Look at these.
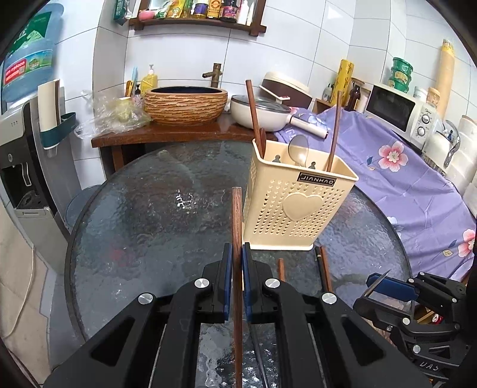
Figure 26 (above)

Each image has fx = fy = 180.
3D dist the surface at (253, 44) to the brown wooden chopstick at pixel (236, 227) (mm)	1163
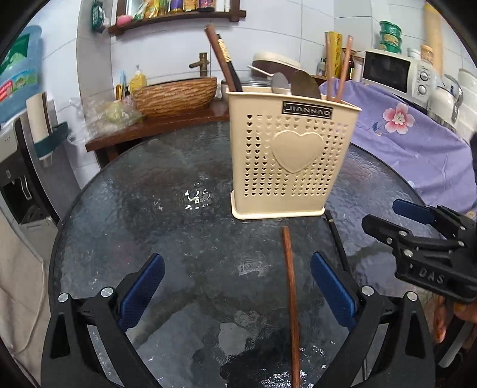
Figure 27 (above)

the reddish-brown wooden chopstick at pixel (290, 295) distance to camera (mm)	155
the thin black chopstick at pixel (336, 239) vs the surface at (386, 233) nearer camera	surface at (386, 233)
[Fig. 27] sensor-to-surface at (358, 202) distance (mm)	270
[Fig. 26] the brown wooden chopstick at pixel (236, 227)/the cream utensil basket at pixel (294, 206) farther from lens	cream utensil basket
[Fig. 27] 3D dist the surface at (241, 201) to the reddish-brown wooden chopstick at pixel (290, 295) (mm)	123
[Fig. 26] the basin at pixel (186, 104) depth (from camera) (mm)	598
